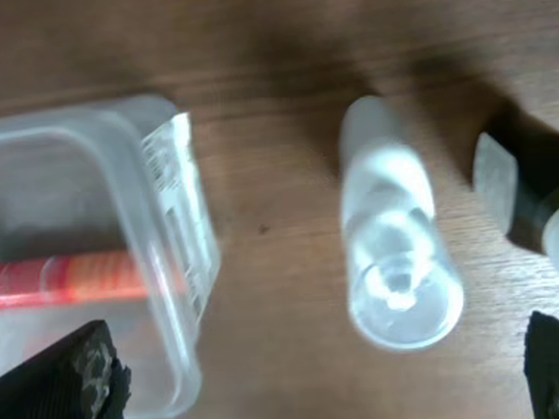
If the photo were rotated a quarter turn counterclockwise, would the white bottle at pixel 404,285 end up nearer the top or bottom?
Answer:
top
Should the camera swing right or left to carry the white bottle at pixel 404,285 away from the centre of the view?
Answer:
left
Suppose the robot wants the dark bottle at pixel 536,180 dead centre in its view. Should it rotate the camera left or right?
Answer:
right
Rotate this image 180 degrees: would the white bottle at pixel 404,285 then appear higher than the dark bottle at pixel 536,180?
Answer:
yes
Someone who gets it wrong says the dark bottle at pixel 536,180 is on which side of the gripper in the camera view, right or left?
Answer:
left
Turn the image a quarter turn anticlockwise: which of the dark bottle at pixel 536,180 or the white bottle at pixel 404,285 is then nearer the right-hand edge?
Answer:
the white bottle
